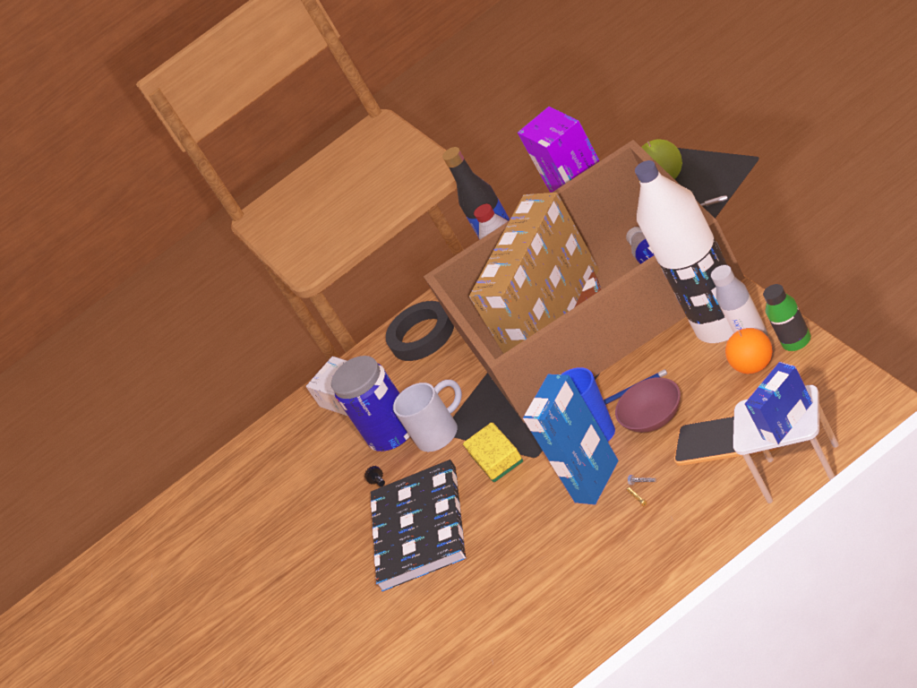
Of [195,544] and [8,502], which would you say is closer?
[195,544]

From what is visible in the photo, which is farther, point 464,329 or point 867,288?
point 867,288

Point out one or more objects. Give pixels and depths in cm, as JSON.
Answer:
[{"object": "bolt", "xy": [374, 476], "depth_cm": 314.0}, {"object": "jar", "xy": [370, 402], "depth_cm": 313.1}]

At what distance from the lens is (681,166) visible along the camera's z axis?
10.994ft

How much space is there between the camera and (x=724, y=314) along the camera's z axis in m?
2.974

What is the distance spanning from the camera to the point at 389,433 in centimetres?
317.2

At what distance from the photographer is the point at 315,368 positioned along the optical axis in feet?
15.656

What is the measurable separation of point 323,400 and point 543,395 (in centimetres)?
59.1

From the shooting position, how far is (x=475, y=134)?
5180 mm

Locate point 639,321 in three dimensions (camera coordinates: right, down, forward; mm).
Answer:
(272, -34, 3089)

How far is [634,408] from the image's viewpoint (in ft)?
9.859

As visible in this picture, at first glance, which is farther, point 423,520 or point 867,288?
point 867,288

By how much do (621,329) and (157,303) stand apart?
7.937ft

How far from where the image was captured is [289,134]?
17.965ft

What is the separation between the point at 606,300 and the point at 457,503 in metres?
0.371

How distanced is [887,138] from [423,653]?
2.063 meters

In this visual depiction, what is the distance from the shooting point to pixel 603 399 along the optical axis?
306.6 centimetres

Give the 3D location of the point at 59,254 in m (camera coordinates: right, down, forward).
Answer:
(-1.028, -0.230, 5.309)
